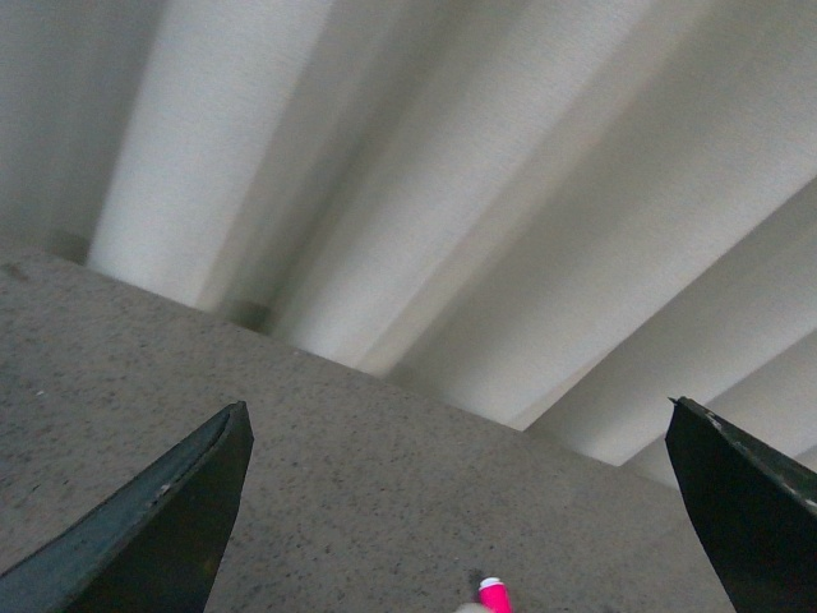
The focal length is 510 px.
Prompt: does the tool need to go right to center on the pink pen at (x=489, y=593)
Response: Yes.

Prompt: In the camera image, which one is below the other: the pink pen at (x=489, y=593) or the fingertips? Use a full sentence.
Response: In the camera image, the pink pen at (x=489, y=593) is below the fingertips.

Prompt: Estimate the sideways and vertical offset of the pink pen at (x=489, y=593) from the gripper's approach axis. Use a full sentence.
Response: In the gripper's own frame, pointing the fingers straight at the pink pen at (x=489, y=593) calls for a shift of 4.1 cm to the right and 23.2 cm down.

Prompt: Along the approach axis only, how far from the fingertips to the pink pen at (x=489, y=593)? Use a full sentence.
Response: Along where the gripper points, the separation between its tips and the pink pen at (x=489, y=593) is 10.4 cm.

